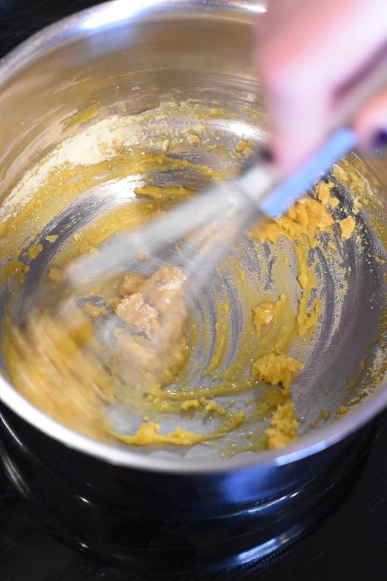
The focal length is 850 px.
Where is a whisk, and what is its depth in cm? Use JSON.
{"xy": [212, 218], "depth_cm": 42.3}
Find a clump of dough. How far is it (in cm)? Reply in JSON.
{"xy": [276, 369], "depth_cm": 36.5}
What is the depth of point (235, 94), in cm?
41.8
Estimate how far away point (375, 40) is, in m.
0.292
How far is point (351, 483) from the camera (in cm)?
33.7
